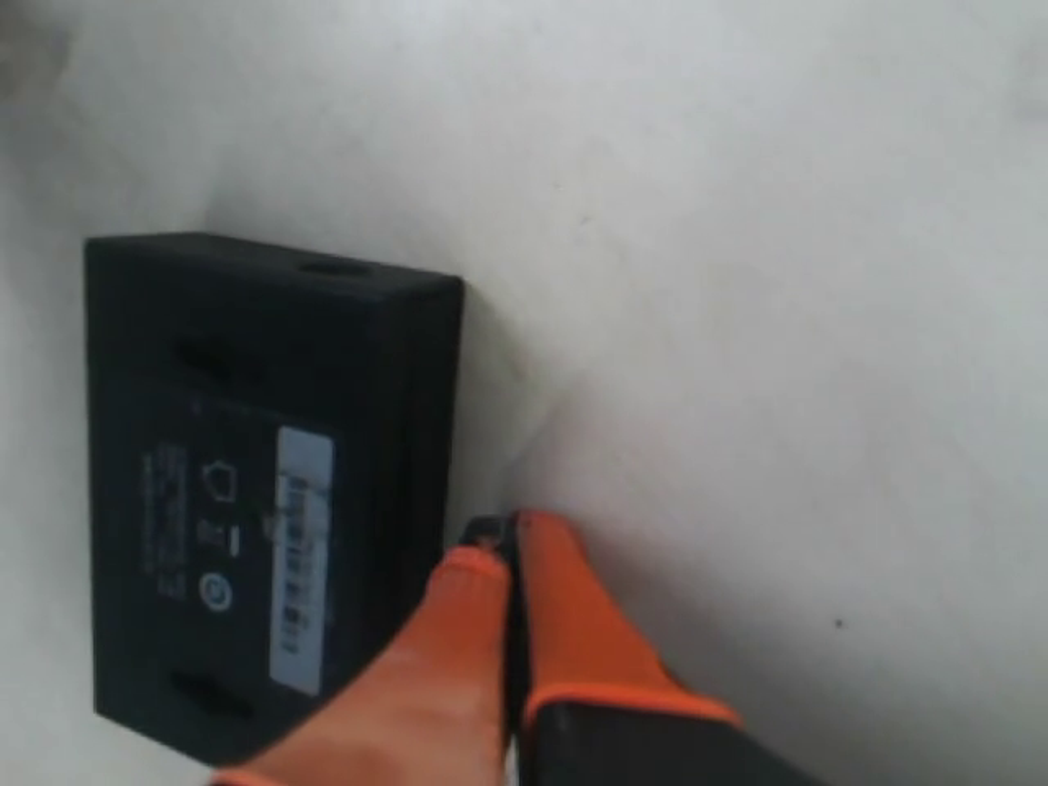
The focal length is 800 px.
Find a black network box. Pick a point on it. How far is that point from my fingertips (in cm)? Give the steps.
Where the fingertips would meet: pixel (518, 574), depth: about 12.0 cm
Black network box: pixel (246, 492), depth: about 11.1 cm
Forward = object depth - fingertip depth = 11.1 - 12.0 = -0.9 cm
Right of the fingertips: about -3.7 cm
Down from the fingertips: about -1.4 cm
Straight-line distance = sqrt(forward^2 + right^2 + down^2) = sqrt((-0.9)^2 + (-3.7)^2 + (-1.4)^2) = 4.1 cm
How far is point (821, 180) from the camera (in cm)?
9.9
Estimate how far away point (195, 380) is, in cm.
11.1
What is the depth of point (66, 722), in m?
0.18
